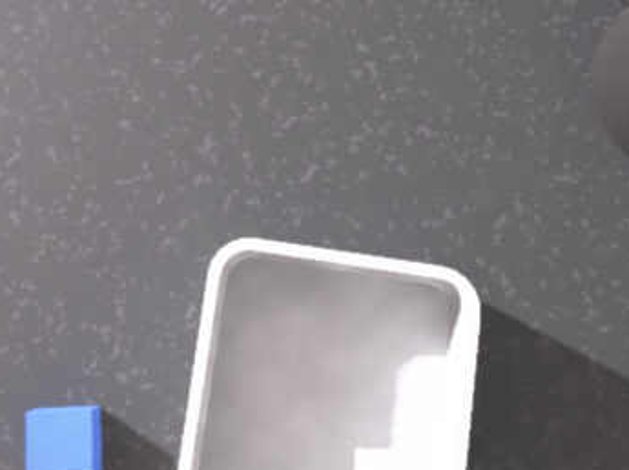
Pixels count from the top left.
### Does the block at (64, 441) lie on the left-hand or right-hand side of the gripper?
Left.

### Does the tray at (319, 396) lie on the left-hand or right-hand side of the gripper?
Right.

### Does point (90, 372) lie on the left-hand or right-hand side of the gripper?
Left.

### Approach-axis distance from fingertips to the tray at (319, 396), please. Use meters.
Approx. 0.269 meters.

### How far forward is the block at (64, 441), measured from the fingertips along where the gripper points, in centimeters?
Approx. 25.8 centimeters.

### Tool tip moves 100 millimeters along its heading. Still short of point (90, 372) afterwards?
Yes.

